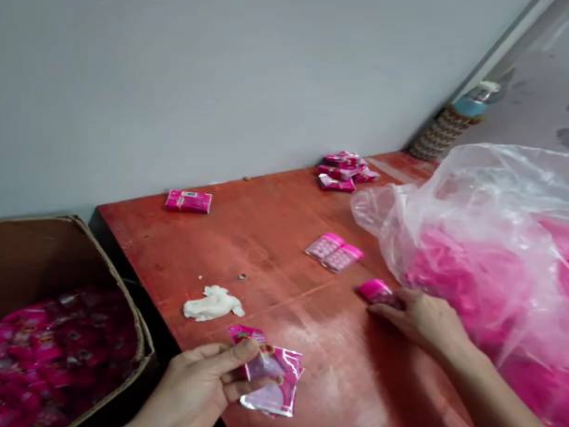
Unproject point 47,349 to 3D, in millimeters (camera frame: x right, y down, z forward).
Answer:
(-408, 309, 437)

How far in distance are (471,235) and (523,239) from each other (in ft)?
0.181

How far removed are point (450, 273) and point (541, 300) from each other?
10.0 cm

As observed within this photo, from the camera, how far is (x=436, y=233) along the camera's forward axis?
421 mm

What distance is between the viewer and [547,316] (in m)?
0.342

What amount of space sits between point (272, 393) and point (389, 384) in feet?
0.479

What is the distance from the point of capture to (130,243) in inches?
15.78

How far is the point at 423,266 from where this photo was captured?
1.500 ft

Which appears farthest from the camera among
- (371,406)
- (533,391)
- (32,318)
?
(32,318)

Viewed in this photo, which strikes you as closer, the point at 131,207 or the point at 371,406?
the point at 371,406

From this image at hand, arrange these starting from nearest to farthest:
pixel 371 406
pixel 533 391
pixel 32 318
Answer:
pixel 371 406 < pixel 533 391 < pixel 32 318

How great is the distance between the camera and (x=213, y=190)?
21.34 inches

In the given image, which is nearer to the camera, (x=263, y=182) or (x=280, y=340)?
(x=280, y=340)

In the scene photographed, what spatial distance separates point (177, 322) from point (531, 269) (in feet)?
1.422

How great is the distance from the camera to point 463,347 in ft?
0.944

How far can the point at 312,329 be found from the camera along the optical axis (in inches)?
13.95

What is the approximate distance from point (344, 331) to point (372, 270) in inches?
5.66

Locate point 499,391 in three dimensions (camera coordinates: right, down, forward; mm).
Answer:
(192, 213, 253)

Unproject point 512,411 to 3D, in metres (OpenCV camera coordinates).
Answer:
(0.195, 0.225, 0.240)

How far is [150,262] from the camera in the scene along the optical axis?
37.8cm

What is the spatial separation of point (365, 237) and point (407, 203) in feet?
0.348

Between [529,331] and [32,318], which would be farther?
[32,318]

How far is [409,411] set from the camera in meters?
0.301
